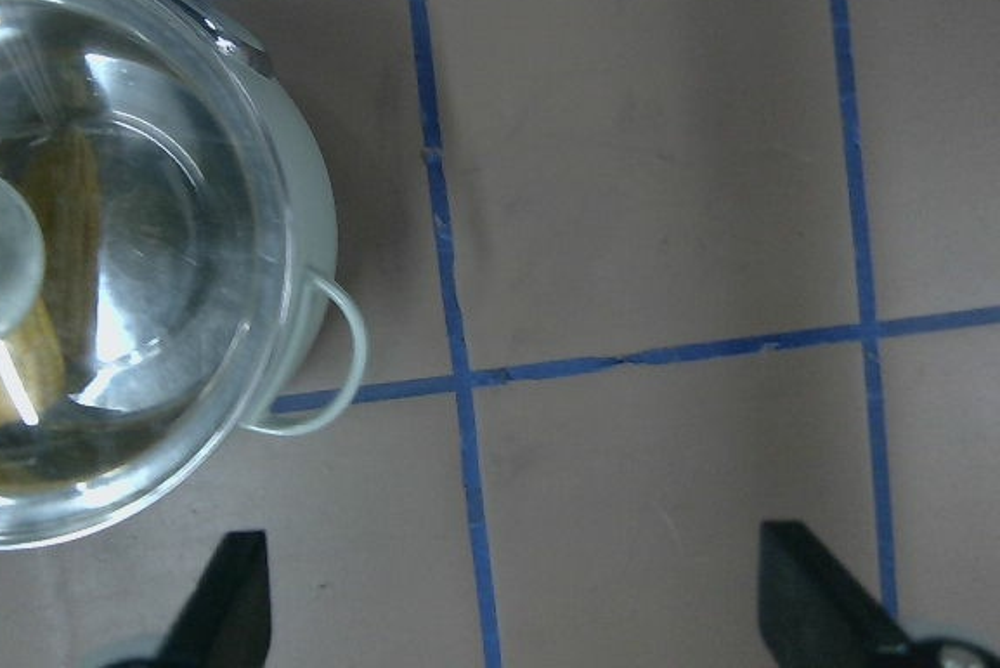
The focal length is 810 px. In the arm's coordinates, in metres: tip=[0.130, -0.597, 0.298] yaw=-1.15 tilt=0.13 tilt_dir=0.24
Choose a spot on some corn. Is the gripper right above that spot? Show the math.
Corn: pixel (4, 382)
Where the gripper would land: (461, 360)
Error right in the image ~ -0.194 m
Error up in the image ~ 0.010 m (measured parallel to the ground, though from here the point appears below the landing spot)
Image right, in the arm's axes = (cos(yaw), sin(yaw)) = (cos(-1.15), sin(-1.15)) = (0.408, -0.913)
Image up, in the arm's axes = (-sin(yaw), cos(yaw)) = (0.913, 0.408)
Move = error right * image right + error up * image up = -0.194 * (0.408, -0.913) + 0.010 * (0.913, 0.408) = (-0.070, 0.181) m
Target = tip + move = (0.130, -0.597) + (-0.070, 0.181) = (0.060, -0.416) m
Length of the move = sqrt((-0.070)**2 + 0.181**2) = 0.194 m
Lined up (within 0.02 m)? 0.194 >= 0.02, so no
